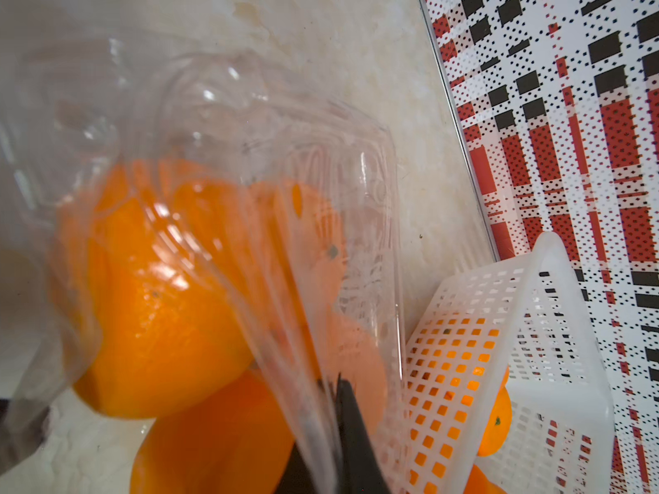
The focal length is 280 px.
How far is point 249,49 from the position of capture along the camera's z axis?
0.661ft

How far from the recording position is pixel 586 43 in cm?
29.1

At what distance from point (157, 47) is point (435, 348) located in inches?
11.50

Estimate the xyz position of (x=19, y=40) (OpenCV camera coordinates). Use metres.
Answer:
(-0.155, -0.096, 0.130)

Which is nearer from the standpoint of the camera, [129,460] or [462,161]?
[129,460]

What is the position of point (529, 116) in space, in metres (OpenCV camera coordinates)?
(0.248, -0.152, 0.352)

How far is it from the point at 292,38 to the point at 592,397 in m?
0.466

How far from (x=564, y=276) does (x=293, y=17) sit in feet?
1.055

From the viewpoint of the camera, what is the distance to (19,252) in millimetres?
126

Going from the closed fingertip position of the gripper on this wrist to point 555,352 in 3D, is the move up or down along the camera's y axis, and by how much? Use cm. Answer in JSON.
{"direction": "down", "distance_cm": 5.9}

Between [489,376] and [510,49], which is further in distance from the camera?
[510,49]

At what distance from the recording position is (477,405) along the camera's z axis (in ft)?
0.587

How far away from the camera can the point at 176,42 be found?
17.3cm

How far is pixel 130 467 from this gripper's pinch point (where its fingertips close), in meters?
0.134

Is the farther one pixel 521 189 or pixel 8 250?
pixel 521 189

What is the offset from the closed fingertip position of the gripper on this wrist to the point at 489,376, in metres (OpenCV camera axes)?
(0.108, 0.030, 0.091)

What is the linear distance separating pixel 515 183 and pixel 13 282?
1.655 ft

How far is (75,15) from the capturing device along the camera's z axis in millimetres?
144

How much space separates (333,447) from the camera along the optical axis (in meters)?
0.068

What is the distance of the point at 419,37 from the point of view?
1.076 feet

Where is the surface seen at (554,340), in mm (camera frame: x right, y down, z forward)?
(241, 93, 308)

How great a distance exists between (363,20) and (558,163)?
28.7 cm

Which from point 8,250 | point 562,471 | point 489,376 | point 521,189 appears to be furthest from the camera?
point 521,189

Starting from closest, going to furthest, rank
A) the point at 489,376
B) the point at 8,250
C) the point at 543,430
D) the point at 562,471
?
the point at 8,250, the point at 489,376, the point at 562,471, the point at 543,430

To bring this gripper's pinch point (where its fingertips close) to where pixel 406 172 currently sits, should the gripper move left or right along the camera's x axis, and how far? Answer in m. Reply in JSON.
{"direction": "right", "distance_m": 0.085}

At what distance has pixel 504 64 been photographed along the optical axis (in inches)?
13.62

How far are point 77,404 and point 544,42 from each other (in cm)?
49.6
